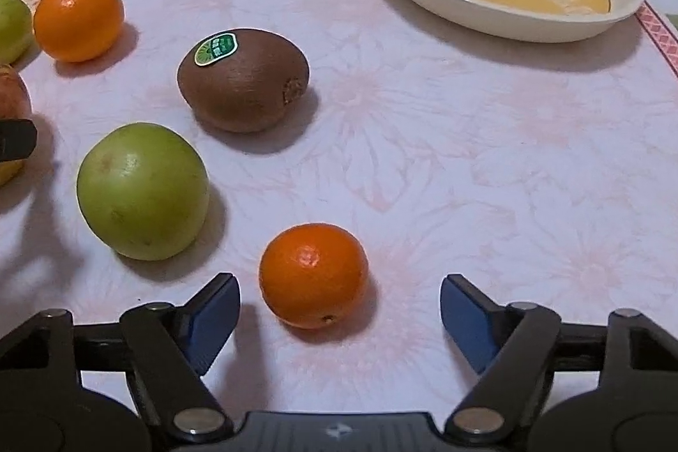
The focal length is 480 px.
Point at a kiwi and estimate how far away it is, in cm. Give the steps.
Position in the image: (239, 81)
Edge pixels: (203, 122), (277, 35)
Span in pixels = sqrt((277 - 203)^2 + (122 - 35)^2) = 114 px
Real span ≈ 5.1 cm
Depth = focal length * real span / span in pixels = 480 * 5.1 / 114 = 21.5 cm
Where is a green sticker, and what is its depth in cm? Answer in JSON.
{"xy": [218, 46], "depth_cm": 20.1}
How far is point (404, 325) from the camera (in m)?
0.166
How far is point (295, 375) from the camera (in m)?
0.156
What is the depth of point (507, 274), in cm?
17.7
